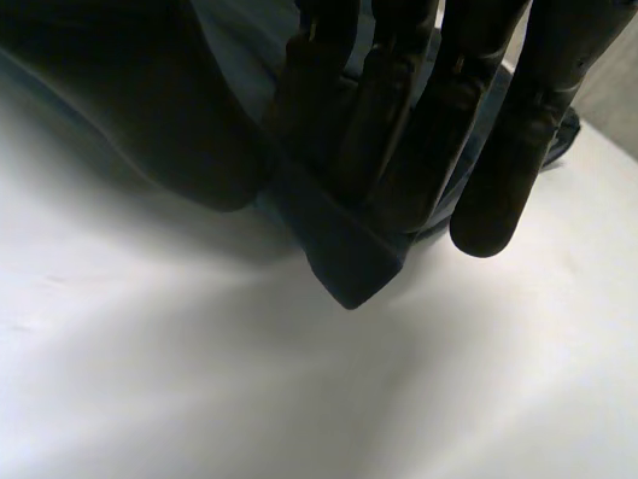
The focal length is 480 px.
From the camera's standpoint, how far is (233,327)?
0.158 metres

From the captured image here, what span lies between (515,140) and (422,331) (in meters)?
0.099

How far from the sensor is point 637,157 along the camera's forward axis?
546mm

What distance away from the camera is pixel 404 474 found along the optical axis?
5.68 inches

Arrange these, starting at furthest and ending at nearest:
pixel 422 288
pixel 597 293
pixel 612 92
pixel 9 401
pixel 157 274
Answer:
1. pixel 612 92
2. pixel 597 293
3. pixel 422 288
4. pixel 157 274
5. pixel 9 401

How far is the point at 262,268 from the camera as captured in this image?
0.181m

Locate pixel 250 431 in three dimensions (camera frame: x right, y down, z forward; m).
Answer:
(-0.020, 0.055, 0.136)

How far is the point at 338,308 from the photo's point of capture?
18.4cm

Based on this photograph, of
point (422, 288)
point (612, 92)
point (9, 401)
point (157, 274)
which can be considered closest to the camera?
point (9, 401)

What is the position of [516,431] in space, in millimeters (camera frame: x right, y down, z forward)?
(74, 72, 174)

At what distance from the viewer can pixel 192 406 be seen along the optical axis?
135 millimetres

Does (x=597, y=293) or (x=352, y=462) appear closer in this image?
(x=352, y=462)

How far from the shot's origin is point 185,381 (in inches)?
5.46

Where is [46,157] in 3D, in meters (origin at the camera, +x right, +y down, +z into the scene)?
(-0.101, -0.030, 0.179)

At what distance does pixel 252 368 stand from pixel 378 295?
0.225 feet

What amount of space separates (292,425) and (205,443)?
0.086ft

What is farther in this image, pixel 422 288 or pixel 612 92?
pixel 612 92

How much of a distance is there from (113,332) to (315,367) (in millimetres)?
64

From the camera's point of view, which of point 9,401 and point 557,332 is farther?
point 557,332

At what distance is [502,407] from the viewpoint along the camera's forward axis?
0.590 ft

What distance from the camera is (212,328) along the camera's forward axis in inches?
6.09

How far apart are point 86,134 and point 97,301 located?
83 mm

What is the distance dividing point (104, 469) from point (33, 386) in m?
0.029
